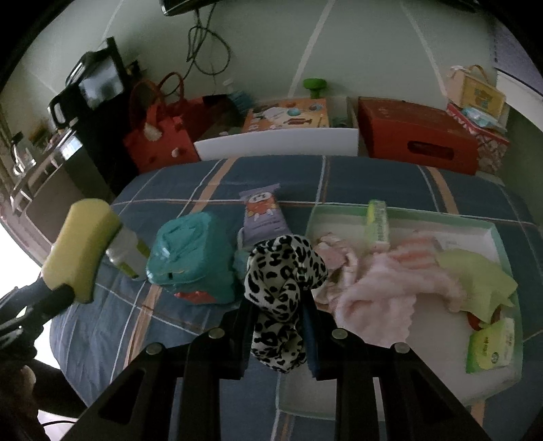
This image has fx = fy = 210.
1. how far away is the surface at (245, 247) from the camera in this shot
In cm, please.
The surface at (245, 247) sits about 26.4 cm away.
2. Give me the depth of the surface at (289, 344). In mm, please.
The depth is 113 mm.
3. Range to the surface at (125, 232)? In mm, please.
That's 234 mm.
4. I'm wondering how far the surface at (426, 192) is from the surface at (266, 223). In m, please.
Estimated: 0.274 m.
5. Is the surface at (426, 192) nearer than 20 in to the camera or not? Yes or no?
yes
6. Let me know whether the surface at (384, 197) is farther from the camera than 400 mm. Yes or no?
no
